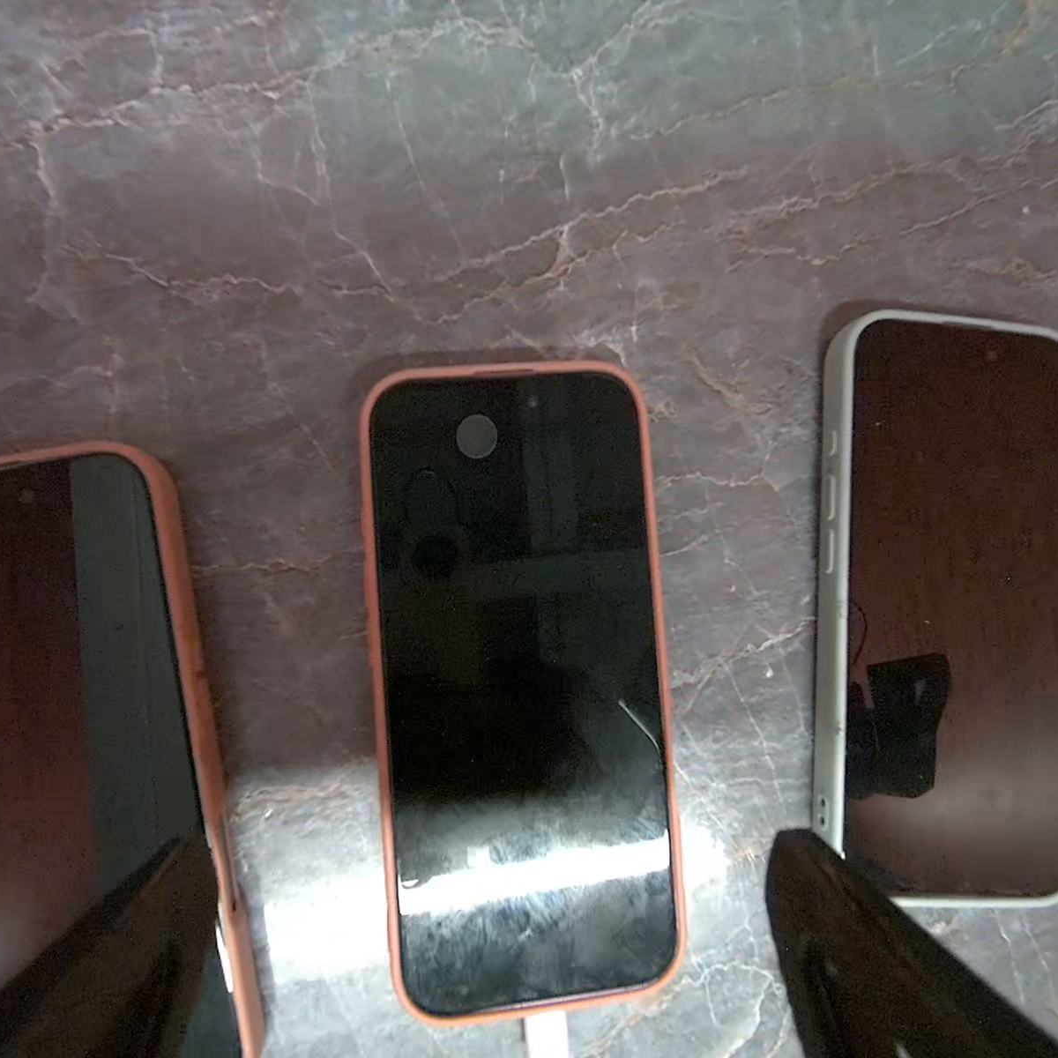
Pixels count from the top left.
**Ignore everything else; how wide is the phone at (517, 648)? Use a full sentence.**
For the phone at (517, 648), the width is 2.9 in.

